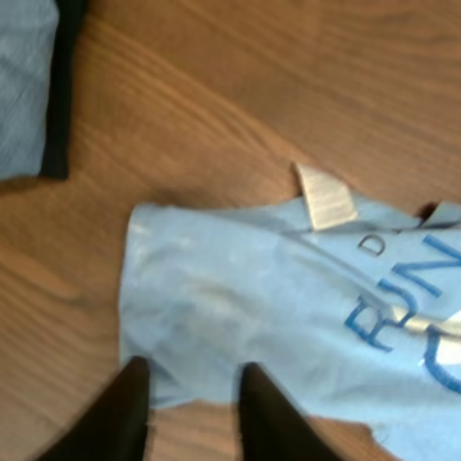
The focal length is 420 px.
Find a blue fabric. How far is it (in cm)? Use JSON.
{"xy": [416, 324], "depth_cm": 26.5}
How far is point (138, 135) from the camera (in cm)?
27.9
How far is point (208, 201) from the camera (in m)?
0.276
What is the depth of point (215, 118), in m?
0.279
